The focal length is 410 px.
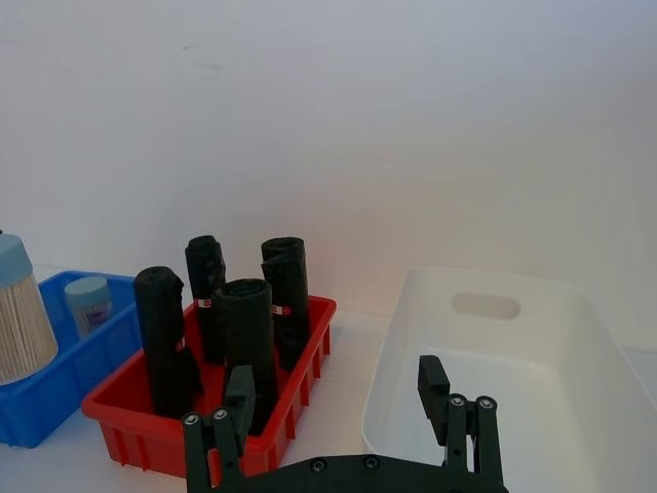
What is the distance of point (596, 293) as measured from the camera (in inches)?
20.09

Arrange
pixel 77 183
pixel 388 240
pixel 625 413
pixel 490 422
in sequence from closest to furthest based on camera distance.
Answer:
pixel 490 422, pixel 625 413, pixel 388 240, pixel 77 183

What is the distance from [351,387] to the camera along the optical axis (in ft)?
1.538

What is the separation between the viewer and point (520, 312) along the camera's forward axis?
1.575ft

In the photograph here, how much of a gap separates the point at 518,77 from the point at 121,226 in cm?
63.9

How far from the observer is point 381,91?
19.25 inches

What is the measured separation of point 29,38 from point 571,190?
2.551 ft

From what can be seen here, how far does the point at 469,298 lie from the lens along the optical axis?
494mm

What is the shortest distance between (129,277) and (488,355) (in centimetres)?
50.0

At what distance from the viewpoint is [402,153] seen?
511mm

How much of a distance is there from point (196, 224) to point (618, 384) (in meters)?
0.574

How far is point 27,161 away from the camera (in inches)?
27.34

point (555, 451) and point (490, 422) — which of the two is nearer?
point (490, 422)

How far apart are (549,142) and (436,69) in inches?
6.00

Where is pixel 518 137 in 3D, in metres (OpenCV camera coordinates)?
(0.221, -0.126, 0.462)

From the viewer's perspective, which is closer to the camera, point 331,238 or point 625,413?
point 625,413

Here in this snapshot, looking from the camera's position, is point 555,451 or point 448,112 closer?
point 555,451

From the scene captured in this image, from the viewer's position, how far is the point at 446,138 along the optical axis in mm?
488

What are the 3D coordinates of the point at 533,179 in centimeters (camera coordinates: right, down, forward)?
(24.4, -8.0, 47.6)

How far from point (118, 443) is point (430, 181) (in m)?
0.438

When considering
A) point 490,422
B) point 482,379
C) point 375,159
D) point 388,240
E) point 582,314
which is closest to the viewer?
point 490,422

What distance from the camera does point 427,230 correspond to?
21.40 inches

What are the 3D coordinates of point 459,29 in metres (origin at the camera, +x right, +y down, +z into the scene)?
(0.145, -0.238, 0.438)
